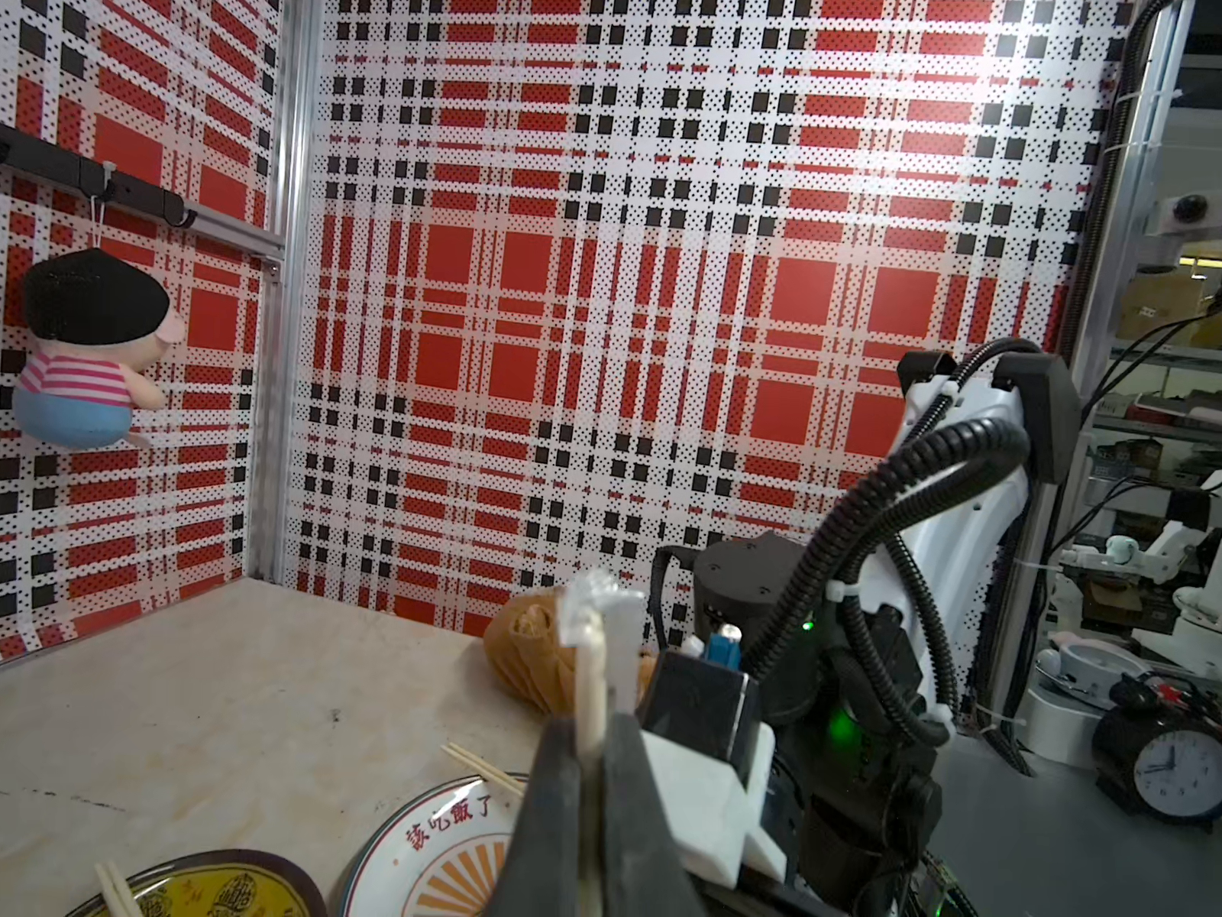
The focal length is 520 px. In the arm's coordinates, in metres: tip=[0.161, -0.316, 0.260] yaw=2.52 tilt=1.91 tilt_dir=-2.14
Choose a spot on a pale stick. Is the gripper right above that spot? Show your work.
Pale stick: pixel (591, 689)
Going straight down, the gripper lands at: (586, 745)
Gap right in the picture ≈ -0.002 m
Gap up in the picture ≈ -0.011 m (as if seen from straight overhead; perspective puts the point's pixel above the landing spot)
Picture right, in the arm's axes = (cos(yaw), sin(yaw)) = (cos(2.52), sin(2.52)) = (-0.813, 0.582)
Picture up, in the arm's axes = (-sin(yaw), cos(yaw)) = (-0.582, -0.813)
Move = gap right × picture right + gap up × picture up = -0.002 × (-0.813, 0.582) + (-0.011) × (-0.582, -0.813) = (0.008, 0.008) m
Goal = tip + move = (0.161, -0.316) + (0.008, 0.008) = (0.169, -0.308) m
Length of the move = √(0.008² + 0.008²) = 0.011 m
Lined up (within 0.02 m)? 0.011 < 0.02, so yes
